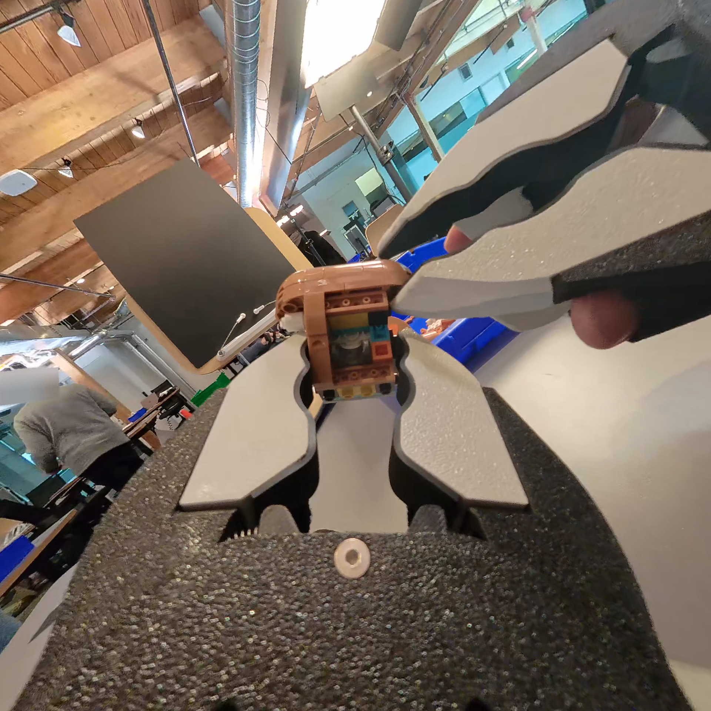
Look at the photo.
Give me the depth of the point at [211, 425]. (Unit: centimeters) Somewhere near 8.0 cm.
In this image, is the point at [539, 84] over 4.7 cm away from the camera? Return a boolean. True
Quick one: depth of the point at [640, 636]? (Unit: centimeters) Around 4.5 cm.
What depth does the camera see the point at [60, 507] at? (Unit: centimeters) 306.6 cm.
